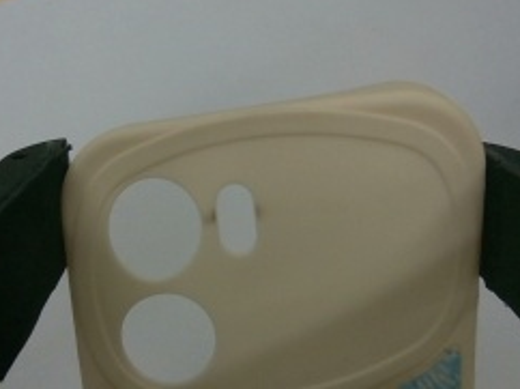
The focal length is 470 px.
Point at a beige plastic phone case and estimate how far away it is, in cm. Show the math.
Position in the image: (273, 222)
Opposite edges: (65, 236), (478, 236)
Span in the image = 478 − 65 = 413 px
Physical span ≈ 7.4 cm
Depth = focal length × physical span / span in the image = 470 × 7.4 / 413 = 8.4 cm
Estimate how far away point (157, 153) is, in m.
0.08
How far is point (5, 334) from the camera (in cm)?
6.8
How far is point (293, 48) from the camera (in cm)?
28.8
